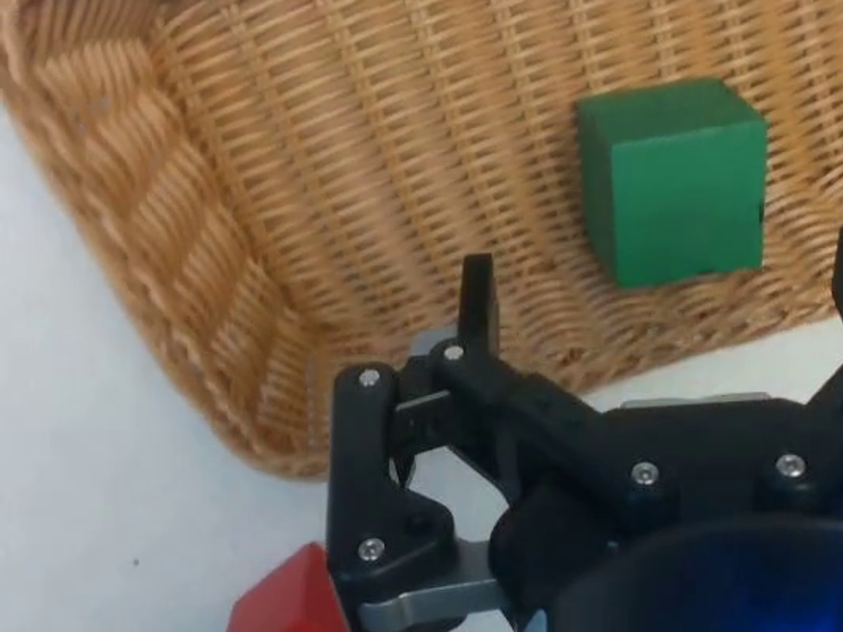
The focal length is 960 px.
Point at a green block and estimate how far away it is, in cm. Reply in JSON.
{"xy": [672, 154], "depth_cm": 29.4}
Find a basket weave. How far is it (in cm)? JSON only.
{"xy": [279, 173], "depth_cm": 33.7}
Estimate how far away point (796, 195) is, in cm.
35.5
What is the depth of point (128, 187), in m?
0.30
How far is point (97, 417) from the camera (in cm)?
39.1
